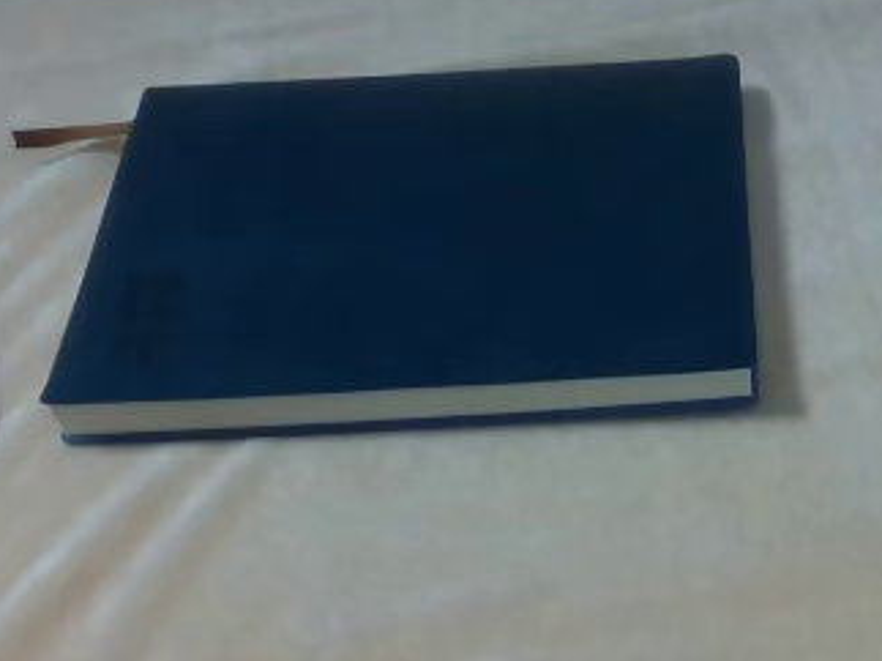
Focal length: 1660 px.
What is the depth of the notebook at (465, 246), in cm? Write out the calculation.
Physical size: about 20.8 cm
Endpoints: (89, 268), (746, 231)
Size in pixels = sqrt((746 - 89)^2 + (268 - 231)^2) = 658 px
Depth = focal length * physical size / size in pixels = 1660 * 20.8 / 658 = 52.5 cm
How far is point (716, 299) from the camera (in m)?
0.496
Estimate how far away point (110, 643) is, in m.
0.448
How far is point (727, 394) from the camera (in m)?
0.478
